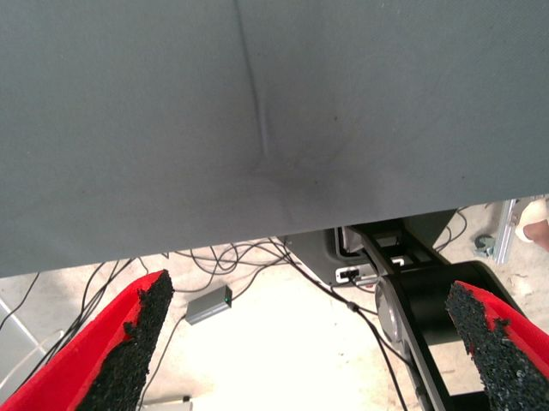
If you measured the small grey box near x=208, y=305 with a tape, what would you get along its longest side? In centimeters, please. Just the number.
22.4

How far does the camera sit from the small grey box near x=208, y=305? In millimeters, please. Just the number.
1416

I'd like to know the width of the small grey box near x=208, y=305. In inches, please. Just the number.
3.9

